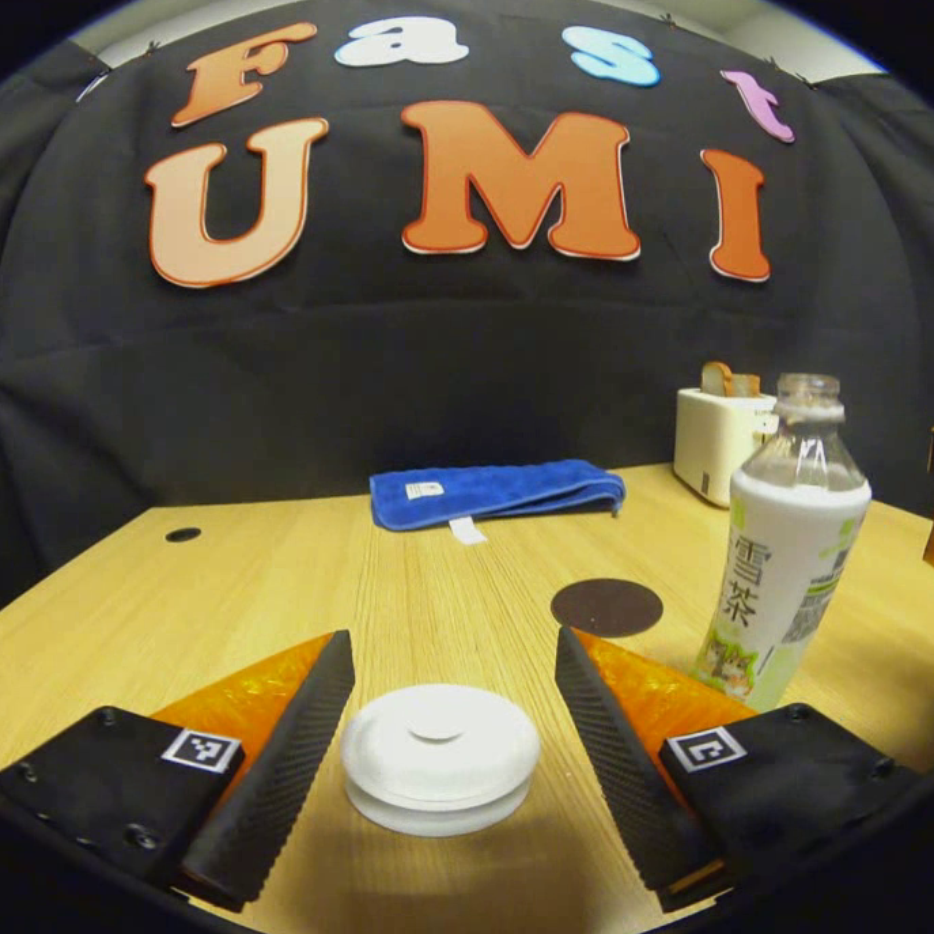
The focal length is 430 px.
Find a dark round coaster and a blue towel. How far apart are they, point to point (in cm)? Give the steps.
Dark round coaster: at (602, 607), depth ≈ 32.9 cm
Blue towel: at (422, 498), depth ≈ 60.3 cm
Gap across the image ≈ 18.4 cm
Depth gap = 60.3 − 32.9 = 27.4 cm
Total distance = √(gap across the image² + depth gap²) = √(18.4² + 27.4²) = 33.0 cm
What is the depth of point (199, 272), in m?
0.516
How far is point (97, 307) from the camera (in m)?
0.480
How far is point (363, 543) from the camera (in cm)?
52.1
